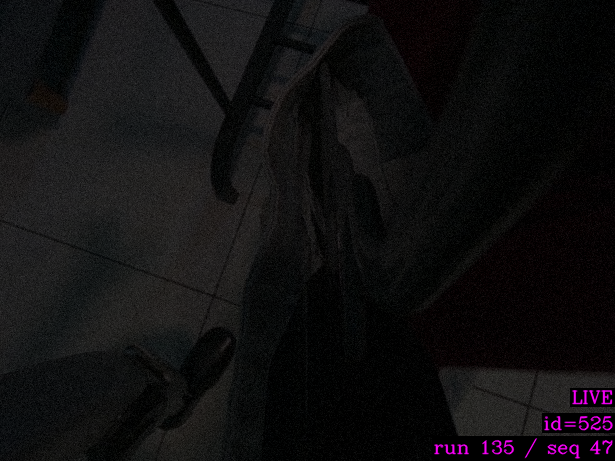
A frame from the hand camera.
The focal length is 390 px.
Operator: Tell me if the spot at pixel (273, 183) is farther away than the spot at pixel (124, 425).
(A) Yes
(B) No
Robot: B
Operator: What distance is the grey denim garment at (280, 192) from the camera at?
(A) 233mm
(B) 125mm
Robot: B
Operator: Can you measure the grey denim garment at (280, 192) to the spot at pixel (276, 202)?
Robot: 5mm
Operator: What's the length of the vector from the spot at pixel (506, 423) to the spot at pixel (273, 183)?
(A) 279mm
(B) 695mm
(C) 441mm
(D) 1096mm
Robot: B
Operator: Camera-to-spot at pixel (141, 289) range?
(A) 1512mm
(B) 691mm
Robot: B
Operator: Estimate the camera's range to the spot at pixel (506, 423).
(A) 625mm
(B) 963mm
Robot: A
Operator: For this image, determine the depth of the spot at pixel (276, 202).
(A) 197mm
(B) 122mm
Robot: B
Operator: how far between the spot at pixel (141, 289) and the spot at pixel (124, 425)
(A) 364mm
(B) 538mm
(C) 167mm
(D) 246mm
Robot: A
